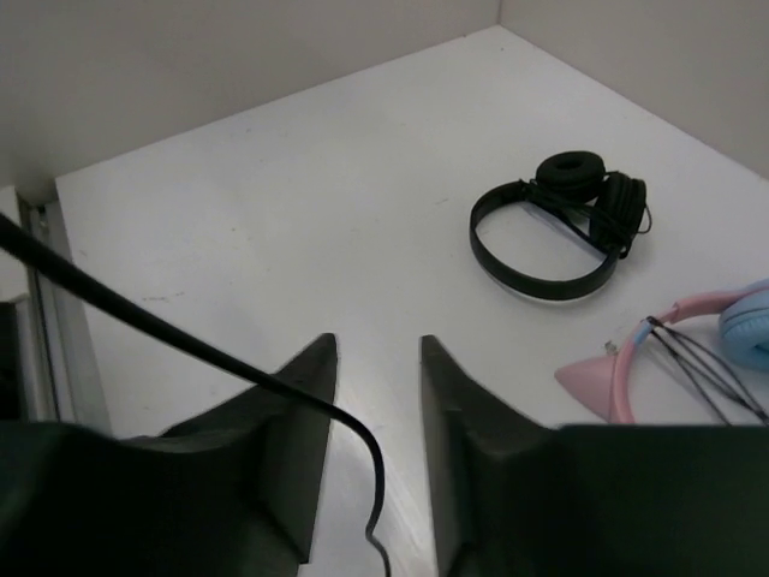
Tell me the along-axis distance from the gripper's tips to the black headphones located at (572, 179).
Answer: About 30 cm.
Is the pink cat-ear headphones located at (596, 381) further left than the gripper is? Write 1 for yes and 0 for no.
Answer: 0
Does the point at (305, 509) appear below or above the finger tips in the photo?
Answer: Below.
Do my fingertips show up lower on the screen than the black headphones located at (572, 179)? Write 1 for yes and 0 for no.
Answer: 1.
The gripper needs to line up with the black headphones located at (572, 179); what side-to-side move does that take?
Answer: 18 cm to the right.
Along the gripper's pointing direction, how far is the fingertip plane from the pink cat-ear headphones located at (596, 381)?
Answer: About 10 cm.
